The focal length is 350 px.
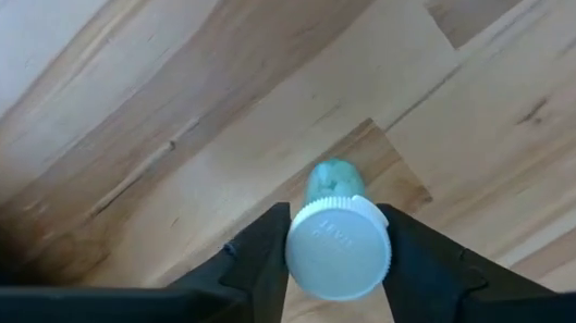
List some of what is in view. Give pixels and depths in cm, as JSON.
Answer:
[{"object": "green-tinted medicine bottle", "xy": [334, 183], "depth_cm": 10.8}]

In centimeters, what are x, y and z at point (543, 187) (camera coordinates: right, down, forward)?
(10.4, 1.1, 13.6)

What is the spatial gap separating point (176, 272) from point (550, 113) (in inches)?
6.80

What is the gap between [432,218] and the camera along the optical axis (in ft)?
0.48

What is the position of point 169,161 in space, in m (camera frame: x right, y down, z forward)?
(-0.051, 0.000, 0.155)

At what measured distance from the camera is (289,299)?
0.16 metres

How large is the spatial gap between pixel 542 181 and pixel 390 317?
0.09 metres

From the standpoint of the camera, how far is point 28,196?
0.551ft

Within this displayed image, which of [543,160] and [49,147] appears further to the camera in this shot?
[49,147]

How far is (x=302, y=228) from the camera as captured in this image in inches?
3.29

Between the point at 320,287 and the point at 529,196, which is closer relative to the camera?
the point at 320,287

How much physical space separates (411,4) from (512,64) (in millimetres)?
45

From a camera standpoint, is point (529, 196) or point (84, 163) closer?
point (529, 196)

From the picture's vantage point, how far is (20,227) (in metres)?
0.17

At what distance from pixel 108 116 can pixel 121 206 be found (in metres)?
0.04

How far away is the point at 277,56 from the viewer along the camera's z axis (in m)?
0.14

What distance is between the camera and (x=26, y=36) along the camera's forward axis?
5.89 inches

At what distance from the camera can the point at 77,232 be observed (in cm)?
16.9
